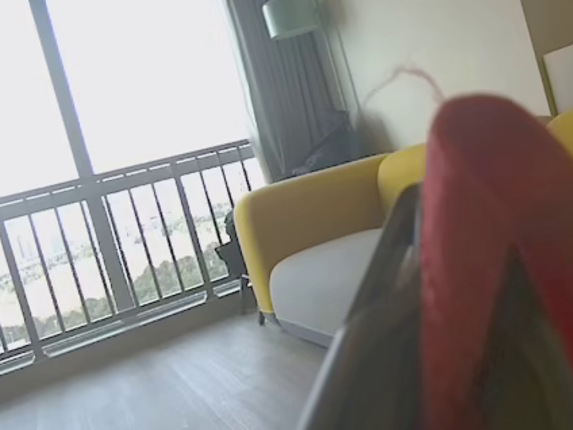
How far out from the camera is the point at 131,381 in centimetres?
301.4

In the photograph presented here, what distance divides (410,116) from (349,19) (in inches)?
26.47

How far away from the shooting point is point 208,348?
3164mm

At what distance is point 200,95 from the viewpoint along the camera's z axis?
3.722 metres

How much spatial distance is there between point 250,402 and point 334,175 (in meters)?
0.986

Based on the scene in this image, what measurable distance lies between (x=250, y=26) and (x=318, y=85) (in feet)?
1.550

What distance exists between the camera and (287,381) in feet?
7.680

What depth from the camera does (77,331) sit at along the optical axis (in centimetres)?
356.9

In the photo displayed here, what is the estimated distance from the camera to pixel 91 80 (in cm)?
357.7

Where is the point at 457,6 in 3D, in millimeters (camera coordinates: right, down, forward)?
(634, -800, 2426)

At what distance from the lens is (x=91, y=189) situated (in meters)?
3.574

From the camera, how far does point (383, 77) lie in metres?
3.096

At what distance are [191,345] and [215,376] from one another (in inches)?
24.89

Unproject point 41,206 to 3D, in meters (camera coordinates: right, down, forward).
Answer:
(-1.123, -0.059, 3.528)

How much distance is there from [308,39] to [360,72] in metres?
0.500

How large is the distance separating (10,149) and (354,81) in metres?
1.635

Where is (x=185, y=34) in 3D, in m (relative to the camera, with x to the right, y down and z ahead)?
(-0.532, -0.967, 3.696)

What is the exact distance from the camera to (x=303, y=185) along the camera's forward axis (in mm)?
2847
